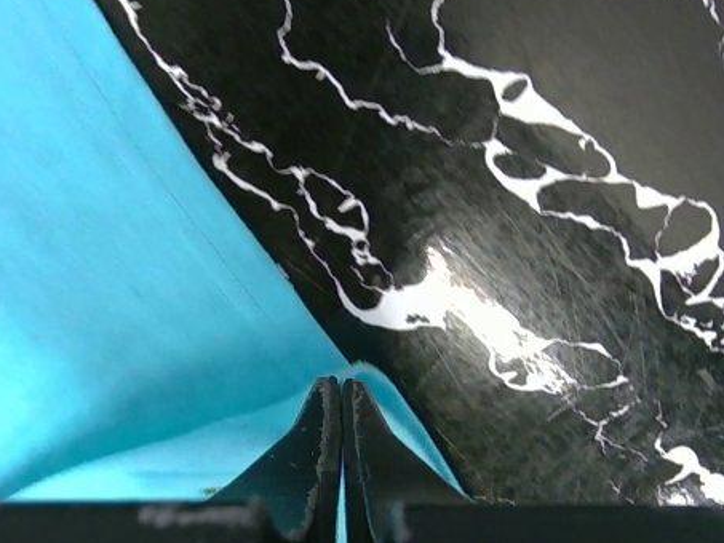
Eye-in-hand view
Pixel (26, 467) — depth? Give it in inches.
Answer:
~7.5 in
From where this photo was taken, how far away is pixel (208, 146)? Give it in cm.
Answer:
~17.1 cm
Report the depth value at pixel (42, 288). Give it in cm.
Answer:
~17.8 cm
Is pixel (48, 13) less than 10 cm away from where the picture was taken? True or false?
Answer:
false
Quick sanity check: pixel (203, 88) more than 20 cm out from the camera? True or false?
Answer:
false
